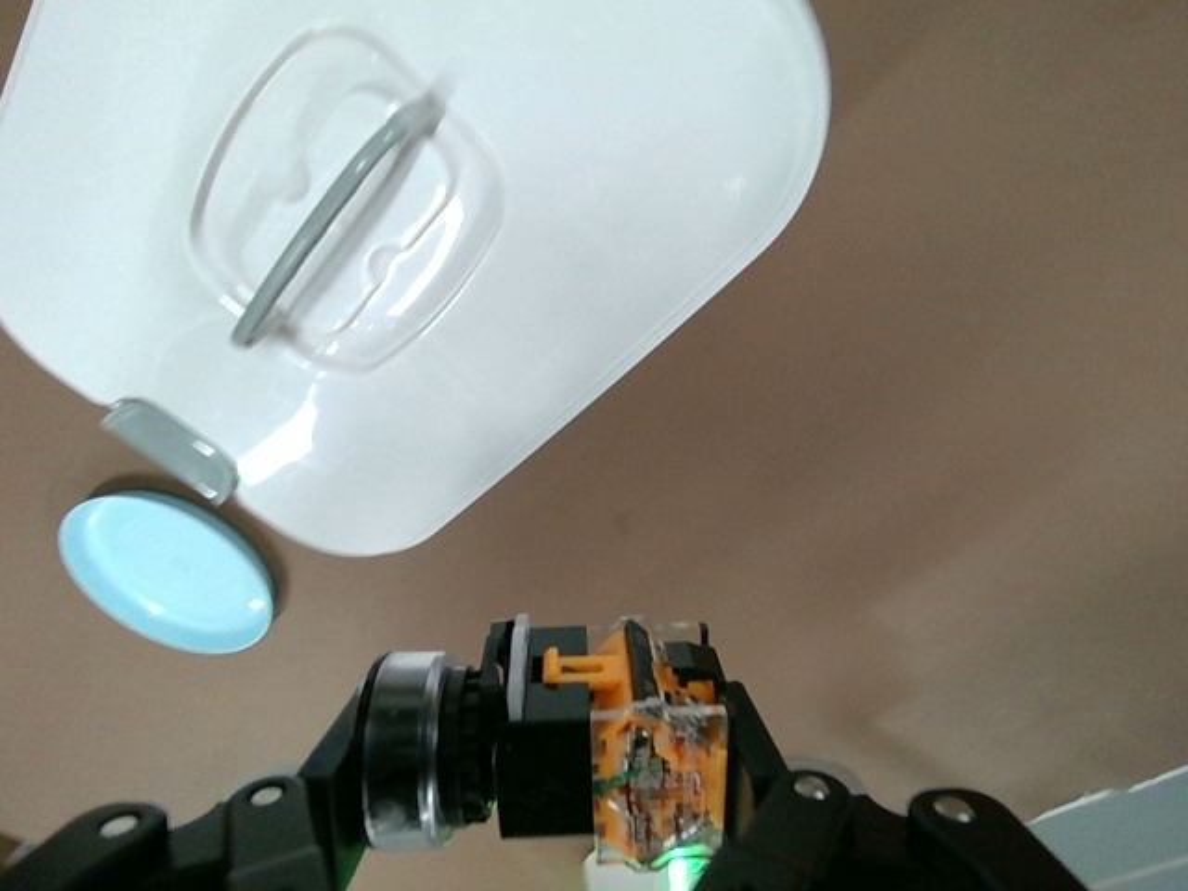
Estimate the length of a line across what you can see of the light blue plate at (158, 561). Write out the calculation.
Actual span ≈ 19.0 cm
Edges: (64, 518), (270, 621)
Apparent span = √((270 - 64)² + (621 - 518)²) = 230 px
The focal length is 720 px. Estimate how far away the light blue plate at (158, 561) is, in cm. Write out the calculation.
Depth = focal length × actual span / apparent span = 720 × 19.0 / 230 = 59.5 cm
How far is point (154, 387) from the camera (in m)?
0.330
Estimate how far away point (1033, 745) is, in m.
0.618
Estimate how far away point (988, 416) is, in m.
0.449
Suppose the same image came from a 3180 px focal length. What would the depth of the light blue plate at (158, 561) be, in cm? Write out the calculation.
Depth = focal length × actual span / apparent span = 3180 × 19.0 / 230 = 262.7 cm
